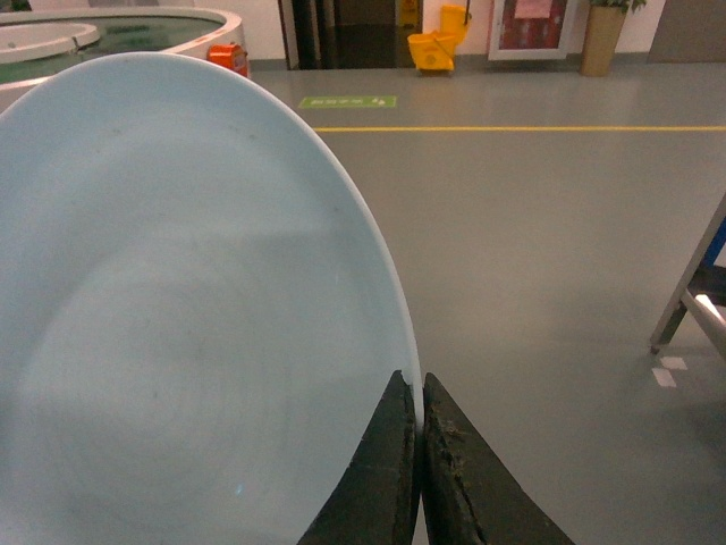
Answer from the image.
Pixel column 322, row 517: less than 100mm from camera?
yes

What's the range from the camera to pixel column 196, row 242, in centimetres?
Looks like 13.2cm.

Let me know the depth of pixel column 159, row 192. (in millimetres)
135mm, roughly.

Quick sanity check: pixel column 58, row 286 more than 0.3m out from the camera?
no

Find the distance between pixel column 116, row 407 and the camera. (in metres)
0.136m from the camera.

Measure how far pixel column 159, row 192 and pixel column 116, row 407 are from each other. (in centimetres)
They're about 6.6cm apart.

